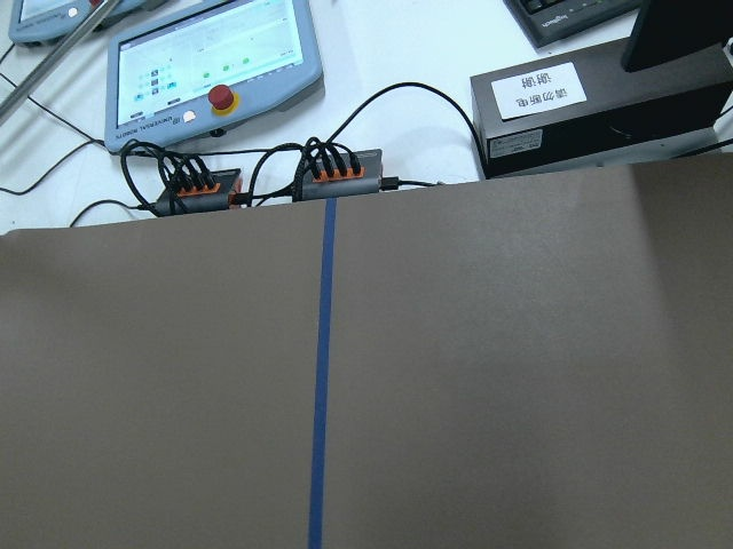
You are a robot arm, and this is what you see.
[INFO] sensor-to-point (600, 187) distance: 424 millimeters
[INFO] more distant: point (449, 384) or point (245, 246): point (245, 246)
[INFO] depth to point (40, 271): 527 millimeters
